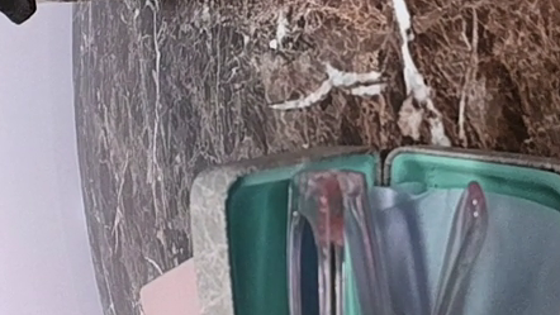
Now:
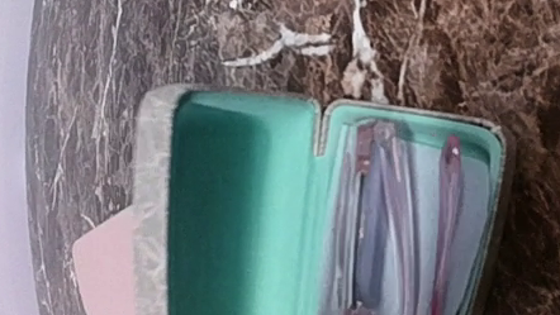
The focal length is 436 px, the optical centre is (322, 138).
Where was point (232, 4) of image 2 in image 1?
[272, 44]
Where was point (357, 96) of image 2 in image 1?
[417, 137]
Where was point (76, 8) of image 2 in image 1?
[114, 52]
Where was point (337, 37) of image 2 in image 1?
[387, 75]
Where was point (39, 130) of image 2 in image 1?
[94, 174]
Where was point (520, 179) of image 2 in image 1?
out of view
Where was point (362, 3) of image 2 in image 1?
[410, 36]
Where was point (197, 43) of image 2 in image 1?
[241, 86]
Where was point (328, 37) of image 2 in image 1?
[378, 75]
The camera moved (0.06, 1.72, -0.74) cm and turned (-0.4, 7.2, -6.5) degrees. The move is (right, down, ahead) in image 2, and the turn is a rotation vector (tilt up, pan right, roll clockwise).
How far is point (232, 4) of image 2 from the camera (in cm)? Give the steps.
Same point in image 1: (272, 44)
Lens distortion: too large to triangulate
Depth by eye: about 21.4 cm
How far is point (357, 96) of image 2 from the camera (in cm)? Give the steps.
Same point in image 1: (417, 137)
Lens distortion: small
Corrected for the turn = (417, 137) rotated by (0.4, -7.2, 6.5) degrees = (361, 141)
Disparity in y = 141 - 96 = 45 px
Pixels from centre = 141 - 138 = 3 px
Depth = (focal length * move down - pixels from centre * move ahead) / disparity = (436 * 1.72 - 3 * (-0.74)) / 45 = (749.92 - (-2.22)) / 45 = 752.14 / 45 = 16.7 cm
